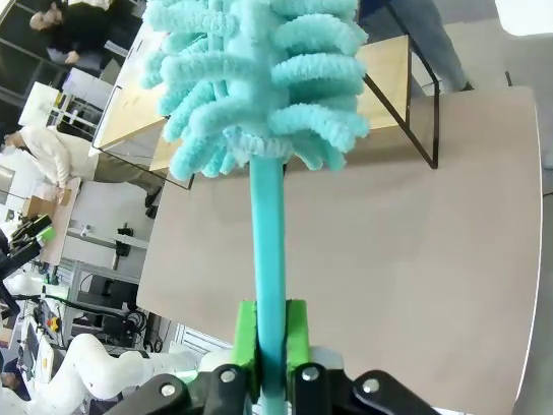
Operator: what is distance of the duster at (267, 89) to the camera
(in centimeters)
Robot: 9.6 cm
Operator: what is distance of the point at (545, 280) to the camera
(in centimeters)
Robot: 115.7 cm
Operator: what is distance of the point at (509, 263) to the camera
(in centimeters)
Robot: 51.5 cm
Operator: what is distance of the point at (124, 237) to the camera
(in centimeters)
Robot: 256.2 cm
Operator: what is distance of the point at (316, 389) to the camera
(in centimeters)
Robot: 9.1 cm
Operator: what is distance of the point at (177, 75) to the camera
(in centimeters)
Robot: 9.1 cm
